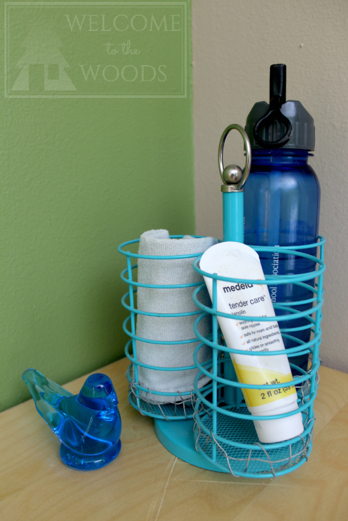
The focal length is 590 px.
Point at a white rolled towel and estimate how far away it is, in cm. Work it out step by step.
Location: (169, 307)
Opposite edges: (167, 232), (167, 401)
Size in pixels = 401 - 232 = 169 px
Physical size ≈ 13.9 cm
Distance from the camera = focal length * physical size / size in pixels = 590 * 13.9 / 169 = 48.5 cm
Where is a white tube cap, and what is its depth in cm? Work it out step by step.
Location: (279, 425)
Opposite edges: (257, 434), (301, 417)
Size in pixels = sqrt((301 - 257)^2 + (434 - 417)^2) = 47 px
Physical size ≈ 3.3 cm
Distance from the camera = focal length * physical size / size in pixels = 590 * 3.3 / 47 = 41.4 cm
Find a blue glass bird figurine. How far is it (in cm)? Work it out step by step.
Location: (80, 418)
Opposite edges: (33, 369), (113, 458)
Size in pixels = sqrt((113 - 33)^2 + (458 - 369)^2) = 120 px
Physical size ≈ 9.2 cm
Distance from the camera = focal length * physical size / size in pixels = 590 * 9.2 / 120 = 45.2 cm
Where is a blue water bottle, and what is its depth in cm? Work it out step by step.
Location: (282, 195)
Opposite edges: (274, 66), (295, 372)
Size in pixels = sqrt((295 - 274)^2 + (372 - 66)^2) = 307 px
Physical size ≈ 26.1 cm
Distance from the camera = focal length * physical size / size in pixels = 590 * 26.1 / 307 = 50.2 cm
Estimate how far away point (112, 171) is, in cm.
59.5
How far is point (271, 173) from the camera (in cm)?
50.1
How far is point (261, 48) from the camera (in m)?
0.59
